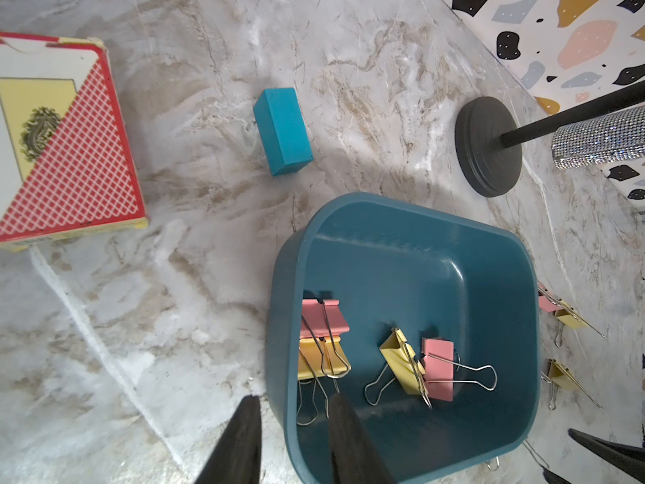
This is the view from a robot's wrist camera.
[request] Not the pixel distance, the real one: how far is the surface at x=241, y=160 from the surface at x=279, y=436? Answer in a sentence.
[reply] That's roughly 19.0 centimeters.
[request] If I'm looking through this camera, how far away is the surface at x=279, y=436? Tell me briefly.
[reply] Depth: 19.4 centimeters.
[request] Could you check which is nearer to the camera, the surface at x=91, y=127 or the surface at x=241, y=160? Tell me briefly.
[reply] Going with the surface at x=91, y=127.
[request] What's the z-distance of the surface at x=177, y=198 from the camera? Tell me briefly.
[reply] Depth: 17.4 centimeters.
[request] I'd like to know which is nearer the camera: the surface at x=174, y=23 or the surface at x=286, y=402. Answer in a sentence.
[reply] The closer one is the surface at x=286, y=402.
